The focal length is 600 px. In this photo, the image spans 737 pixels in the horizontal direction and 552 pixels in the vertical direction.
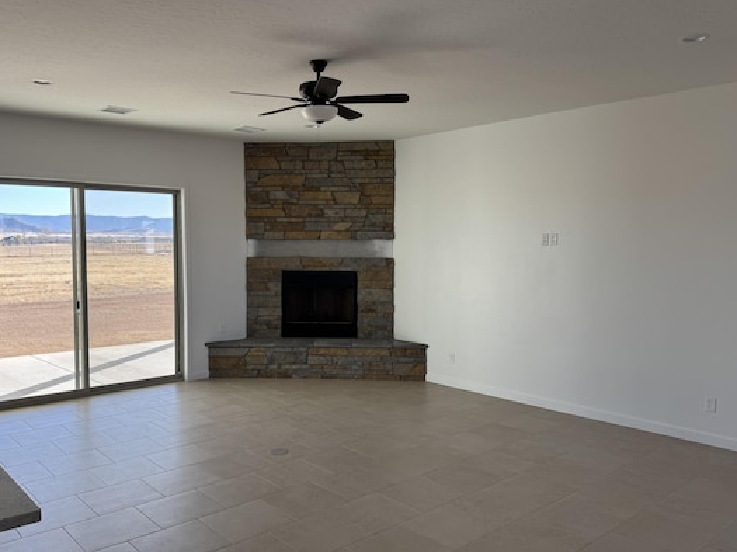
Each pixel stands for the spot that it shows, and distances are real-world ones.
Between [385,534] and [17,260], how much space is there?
451 centimetres

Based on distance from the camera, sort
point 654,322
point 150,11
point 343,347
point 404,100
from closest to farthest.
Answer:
point 150,11 → point 404,100 → point 654,322 → point 343,347

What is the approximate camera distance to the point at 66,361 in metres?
5.96

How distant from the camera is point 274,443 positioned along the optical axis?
462cm

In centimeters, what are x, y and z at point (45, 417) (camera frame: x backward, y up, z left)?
(-524, -127, 289)

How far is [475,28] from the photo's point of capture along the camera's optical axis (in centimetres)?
333

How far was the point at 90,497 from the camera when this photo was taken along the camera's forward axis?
3572mm

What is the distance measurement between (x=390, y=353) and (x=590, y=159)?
2.95 metres

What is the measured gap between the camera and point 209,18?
315 cm

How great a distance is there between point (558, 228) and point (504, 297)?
0.88 metres

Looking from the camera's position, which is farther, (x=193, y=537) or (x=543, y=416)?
(x=543, y=416)

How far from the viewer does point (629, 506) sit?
11.7ft

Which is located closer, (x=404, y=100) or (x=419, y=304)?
(x=404, y=100)

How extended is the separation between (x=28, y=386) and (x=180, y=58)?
148 inches

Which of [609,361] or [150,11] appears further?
[609,361]

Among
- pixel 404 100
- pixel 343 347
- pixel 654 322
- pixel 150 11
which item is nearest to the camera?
pixel 150 11

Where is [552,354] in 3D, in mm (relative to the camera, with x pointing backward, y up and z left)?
(-5677, -744, -1736)

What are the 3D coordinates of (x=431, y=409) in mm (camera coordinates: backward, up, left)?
(-5609, -1255, -593)

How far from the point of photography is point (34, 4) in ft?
9.63

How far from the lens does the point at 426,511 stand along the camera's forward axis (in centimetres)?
345

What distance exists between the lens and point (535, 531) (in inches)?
127

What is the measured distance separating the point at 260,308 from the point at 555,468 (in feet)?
13.5

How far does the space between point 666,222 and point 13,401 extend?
6.03m
